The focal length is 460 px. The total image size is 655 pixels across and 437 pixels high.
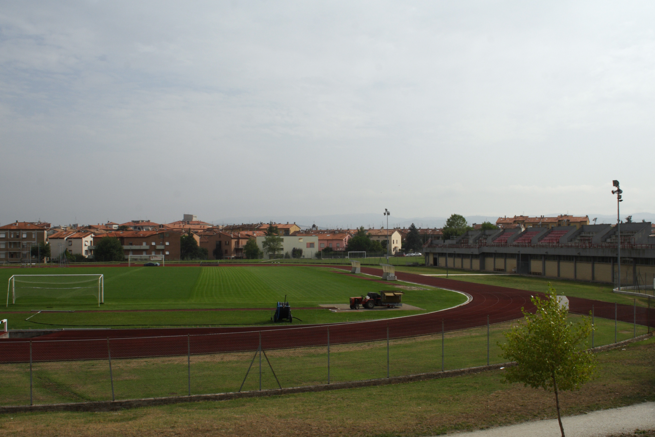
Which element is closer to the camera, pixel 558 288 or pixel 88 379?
pixel 88 379

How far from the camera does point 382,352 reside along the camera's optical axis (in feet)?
72.0

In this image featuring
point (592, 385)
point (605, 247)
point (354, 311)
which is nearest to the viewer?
point (592, 385)

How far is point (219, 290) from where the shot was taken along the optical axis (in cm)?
4873

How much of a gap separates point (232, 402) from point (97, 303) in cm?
2818

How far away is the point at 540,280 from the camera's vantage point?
61.5m

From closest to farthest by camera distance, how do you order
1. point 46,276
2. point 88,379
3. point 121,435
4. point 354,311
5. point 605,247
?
point 121,435 → point 88,379 → point 354,311 → point 46,276 → point 605,247

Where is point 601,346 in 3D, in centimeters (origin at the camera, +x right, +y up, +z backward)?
(1335, -622, -2209)

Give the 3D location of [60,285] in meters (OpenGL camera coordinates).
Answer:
(-24.98, -6.32, -43.88)

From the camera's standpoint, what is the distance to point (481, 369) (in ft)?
59.5

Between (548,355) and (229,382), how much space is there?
37.7 ft

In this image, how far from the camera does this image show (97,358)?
20.6 metres

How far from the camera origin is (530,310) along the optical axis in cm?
3677

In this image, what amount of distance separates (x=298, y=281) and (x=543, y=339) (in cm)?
5053

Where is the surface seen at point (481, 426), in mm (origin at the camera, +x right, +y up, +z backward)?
(3815, -5167, -11276)

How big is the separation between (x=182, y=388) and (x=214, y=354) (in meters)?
5.51

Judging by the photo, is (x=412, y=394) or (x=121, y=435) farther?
(x=412, y=394)

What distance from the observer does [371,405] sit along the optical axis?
13.6 metres

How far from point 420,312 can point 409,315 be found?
1947mm

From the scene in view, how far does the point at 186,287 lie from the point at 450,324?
31017 mm

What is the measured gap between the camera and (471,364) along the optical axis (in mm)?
19204

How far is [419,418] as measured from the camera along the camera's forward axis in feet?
39.8

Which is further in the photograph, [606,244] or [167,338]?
[606,244]
